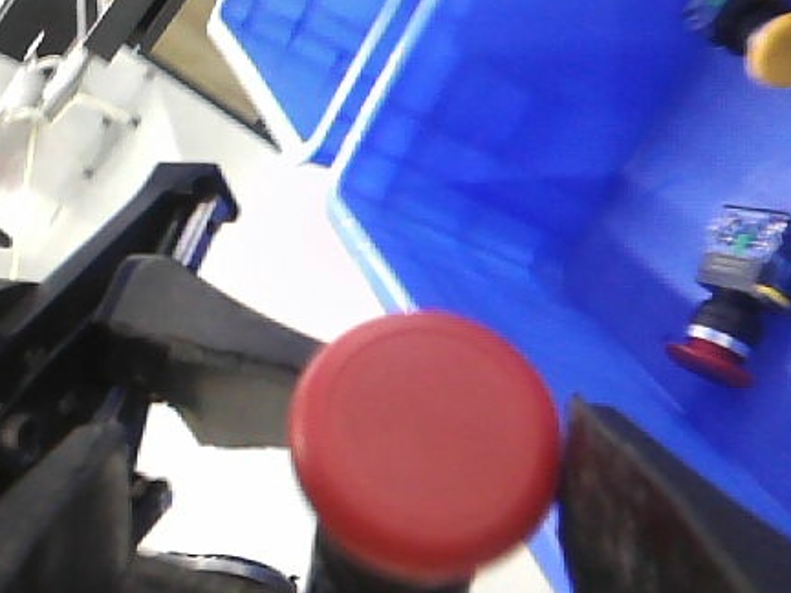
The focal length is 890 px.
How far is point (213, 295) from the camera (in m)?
0.191
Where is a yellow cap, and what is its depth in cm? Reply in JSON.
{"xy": [780, 63], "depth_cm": 43.8}
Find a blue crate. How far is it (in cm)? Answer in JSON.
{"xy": [548, 141], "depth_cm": 51.3}
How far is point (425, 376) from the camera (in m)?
0.119
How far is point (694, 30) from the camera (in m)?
0.499
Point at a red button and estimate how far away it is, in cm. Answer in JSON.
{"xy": [423, 421], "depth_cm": 11.6}
